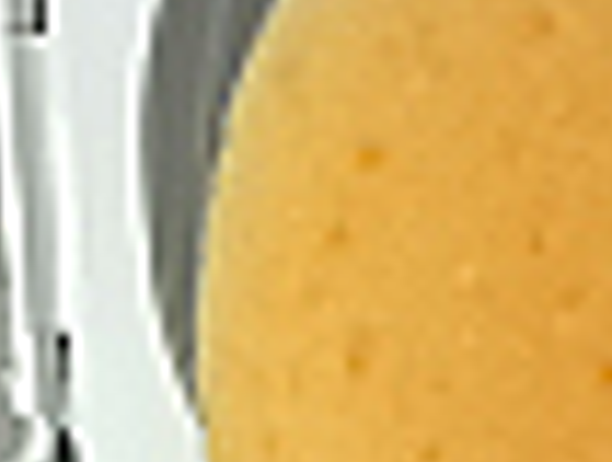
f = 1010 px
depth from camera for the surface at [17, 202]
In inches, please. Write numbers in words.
Eighteen inches
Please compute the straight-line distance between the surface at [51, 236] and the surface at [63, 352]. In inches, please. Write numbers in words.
Two inches
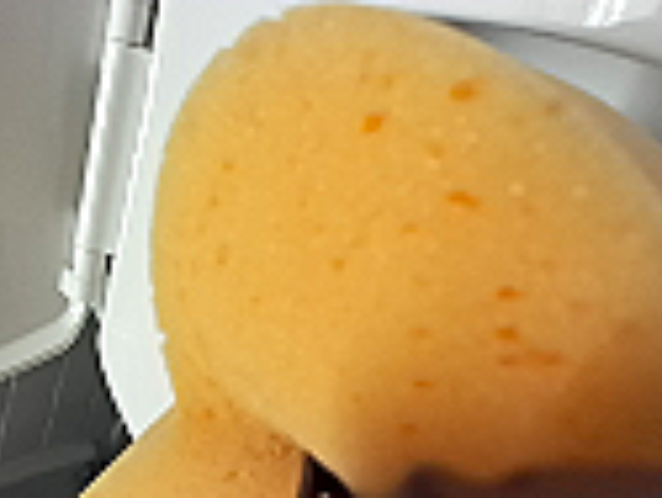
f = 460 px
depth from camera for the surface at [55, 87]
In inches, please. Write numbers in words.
Ten inches
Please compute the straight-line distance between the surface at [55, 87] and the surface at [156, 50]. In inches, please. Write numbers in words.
Three inches
